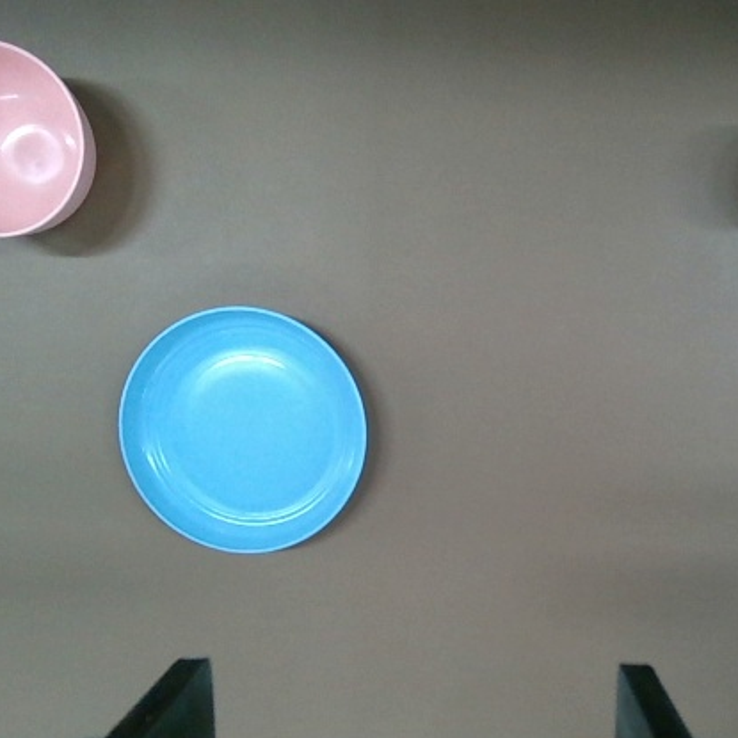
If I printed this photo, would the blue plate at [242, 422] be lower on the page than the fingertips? No.
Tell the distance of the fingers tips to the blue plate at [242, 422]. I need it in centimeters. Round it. 44 cm.
